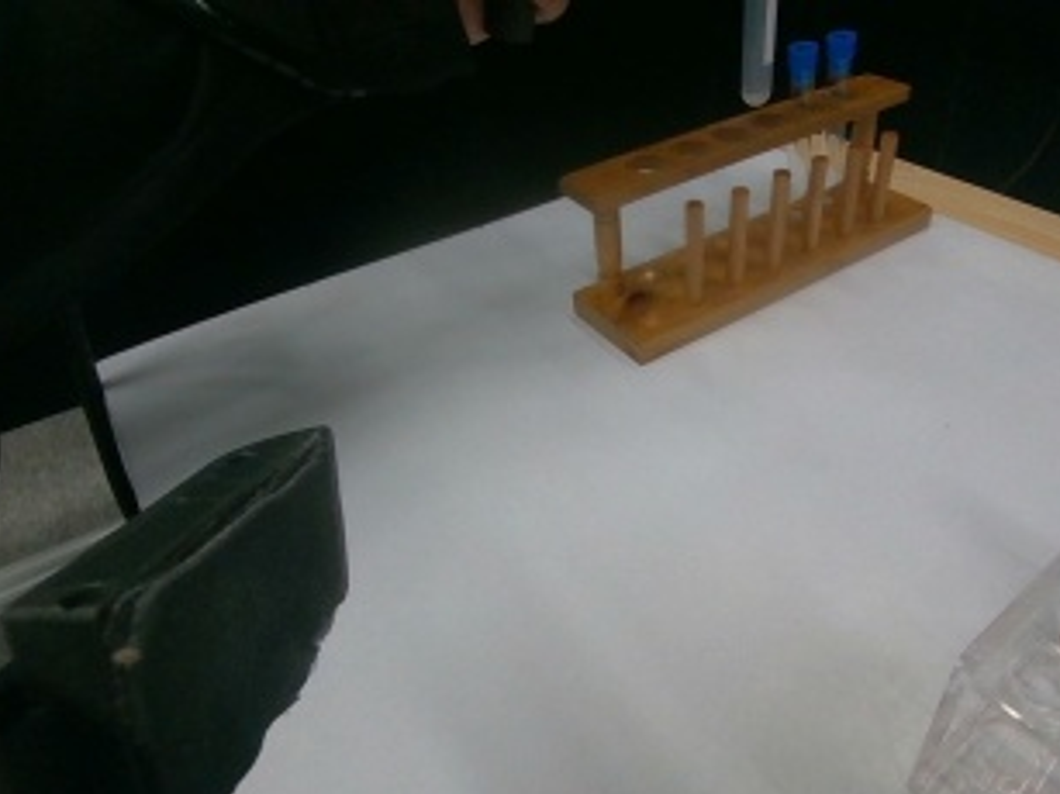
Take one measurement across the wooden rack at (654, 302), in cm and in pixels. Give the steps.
Real size ≈ 10.1 cm
Opposite edges: (717, 127), (774, 297)
Size in pixels = √((774 − 717)² + (297 − 127)²) = 179 px
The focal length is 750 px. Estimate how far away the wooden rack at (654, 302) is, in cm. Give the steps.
Distance from the camera = focal length × real size / size in pixels = 750 × 10.1 / 179 = 42.3 cm
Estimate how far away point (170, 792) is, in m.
0.057
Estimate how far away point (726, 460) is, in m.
0.343
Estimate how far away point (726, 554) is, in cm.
30.3
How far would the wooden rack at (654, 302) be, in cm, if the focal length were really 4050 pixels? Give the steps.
Distance from the camera = focal length × real size / size in pixels = 4050 × 10.1 / 179 = 228.5 cm
